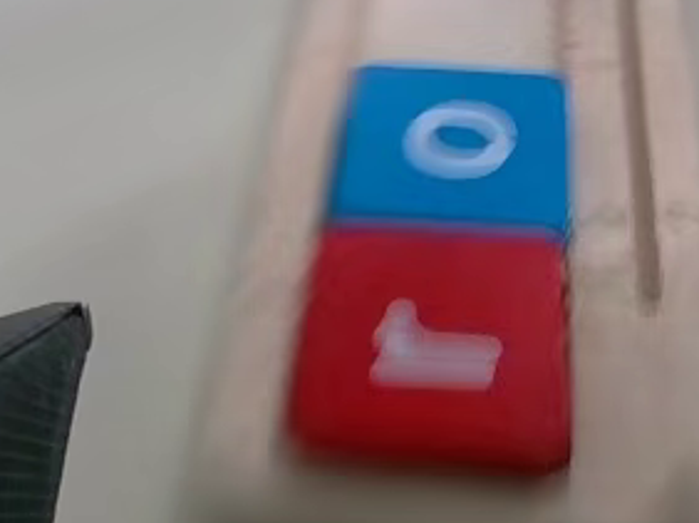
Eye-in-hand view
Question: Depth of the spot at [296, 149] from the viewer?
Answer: 13.1 cm

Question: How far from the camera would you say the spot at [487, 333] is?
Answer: 10.1 cm

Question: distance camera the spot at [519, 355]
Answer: 9.9 cm

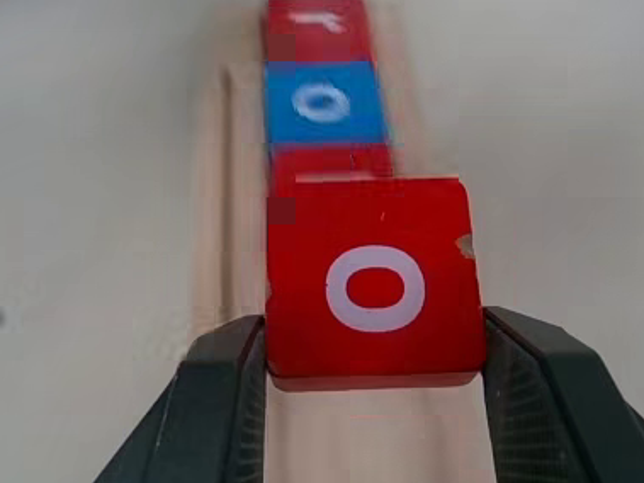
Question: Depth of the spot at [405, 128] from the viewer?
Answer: 19.8 cm

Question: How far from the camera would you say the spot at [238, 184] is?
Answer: 18.3 cm

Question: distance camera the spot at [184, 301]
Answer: 17.1 cm

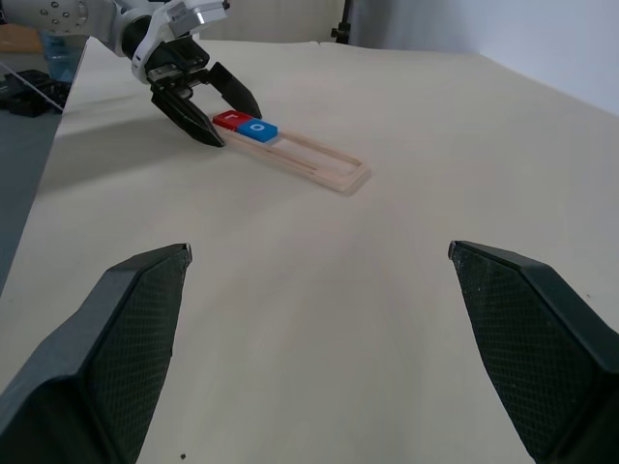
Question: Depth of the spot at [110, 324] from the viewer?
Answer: 6.1 cm

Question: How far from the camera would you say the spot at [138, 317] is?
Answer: 7.0 cm

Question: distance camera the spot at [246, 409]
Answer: 17.6 cm

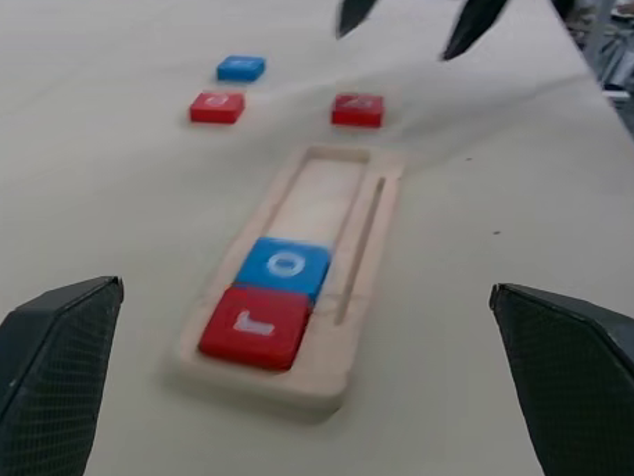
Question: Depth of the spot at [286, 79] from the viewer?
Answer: 43.5 cm

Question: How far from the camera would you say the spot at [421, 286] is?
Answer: 22.9 cm

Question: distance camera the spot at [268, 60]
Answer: 47.3 cm

